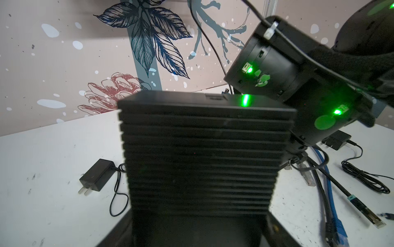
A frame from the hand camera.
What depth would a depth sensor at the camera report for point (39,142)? 368 mm
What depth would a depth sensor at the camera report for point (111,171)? 282 mm
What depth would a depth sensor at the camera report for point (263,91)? 134 mm
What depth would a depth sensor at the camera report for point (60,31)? 399 mm
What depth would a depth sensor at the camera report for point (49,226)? 214 mm
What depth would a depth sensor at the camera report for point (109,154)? 335 mm
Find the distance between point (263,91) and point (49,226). 353 mm
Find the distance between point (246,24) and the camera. 678 mm
